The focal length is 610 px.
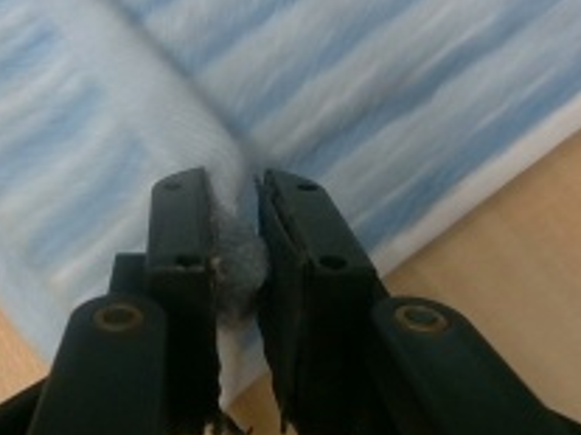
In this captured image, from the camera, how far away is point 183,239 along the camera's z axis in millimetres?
83

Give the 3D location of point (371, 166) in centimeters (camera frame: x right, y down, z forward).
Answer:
(1.8, -1.2, 14.5)

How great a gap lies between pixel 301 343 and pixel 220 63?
8.2cm

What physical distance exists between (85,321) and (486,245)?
3.98 inches

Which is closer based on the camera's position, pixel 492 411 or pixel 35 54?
pixel 492 411

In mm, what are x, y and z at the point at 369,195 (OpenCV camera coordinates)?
(17, -5, 144)

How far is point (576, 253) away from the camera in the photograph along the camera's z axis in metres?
0.15

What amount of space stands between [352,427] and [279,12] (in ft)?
0.34

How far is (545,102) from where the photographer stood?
151 millimetres

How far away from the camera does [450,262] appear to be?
144 mm

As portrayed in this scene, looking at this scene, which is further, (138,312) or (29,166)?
(29,166)

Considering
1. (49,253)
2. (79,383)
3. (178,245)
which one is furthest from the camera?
(49,253)

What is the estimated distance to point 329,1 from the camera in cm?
15.0

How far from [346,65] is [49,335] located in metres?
0.09

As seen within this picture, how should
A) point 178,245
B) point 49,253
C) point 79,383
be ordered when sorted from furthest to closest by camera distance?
point 49,253
point 178,245
point 79,383

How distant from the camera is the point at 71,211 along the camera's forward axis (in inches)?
5.00

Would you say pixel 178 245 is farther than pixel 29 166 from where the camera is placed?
No

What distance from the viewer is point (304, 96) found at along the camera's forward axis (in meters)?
0.15

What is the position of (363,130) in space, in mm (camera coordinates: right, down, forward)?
(16, -20, 147)

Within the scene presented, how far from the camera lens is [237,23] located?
0.483 feet

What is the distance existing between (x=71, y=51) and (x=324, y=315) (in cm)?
9.5

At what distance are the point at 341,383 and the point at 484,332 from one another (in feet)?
0.23

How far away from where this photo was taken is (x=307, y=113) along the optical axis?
5.75 inches
